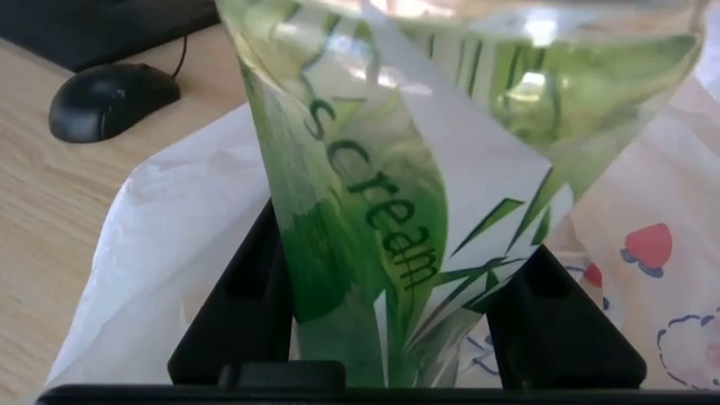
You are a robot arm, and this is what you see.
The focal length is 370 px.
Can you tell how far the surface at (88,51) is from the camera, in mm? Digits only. 316
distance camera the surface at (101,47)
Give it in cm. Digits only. 32.2
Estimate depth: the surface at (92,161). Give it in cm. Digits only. 24.9
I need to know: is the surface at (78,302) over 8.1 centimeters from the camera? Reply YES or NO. YES
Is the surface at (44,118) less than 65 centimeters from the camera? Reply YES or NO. YES
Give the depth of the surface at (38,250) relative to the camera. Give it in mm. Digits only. 199
